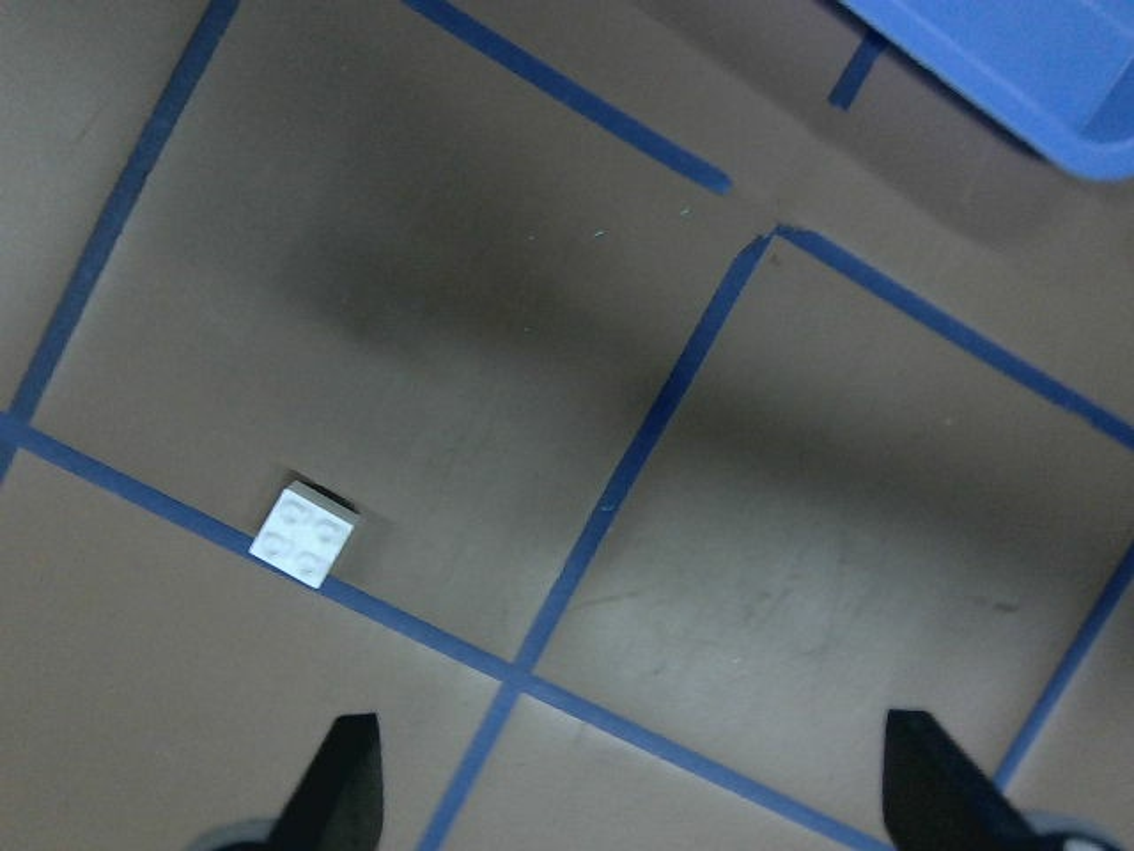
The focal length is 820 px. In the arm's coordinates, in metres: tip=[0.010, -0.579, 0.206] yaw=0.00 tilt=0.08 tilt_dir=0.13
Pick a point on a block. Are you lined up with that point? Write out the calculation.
Block: pixel (305, 532)
Spot straight below the gripper: (563, 508)
Gap right in the image ≈ -0.110 m
Gap up in the image ≈ -0.002 m
Image right, in the arm's axes = (cos(yaw), sin(yaw)) = (cos(0.00), sin(0.00)) = (1.000, 0.000)
Image up, in the arm's axes = (-sin(yaw), cos(yaw)) = (0.000, 1.000)
Move = gap right × image right + gap up × image up = -0.110 × (1.000, 0.000) + (-0.002) × (0.000, 1.000) = (-0.110, -0.002) m
New position = tip + move = (0.010, -0.579) + (-0.110, -0.002) = (-0.100, -0.581) m
Length of the move = √((-0.110)² + (-0.002)²) = 0.110 m
Lined up (within 0.02 m)? 0.110 ≥ 0.02, so no
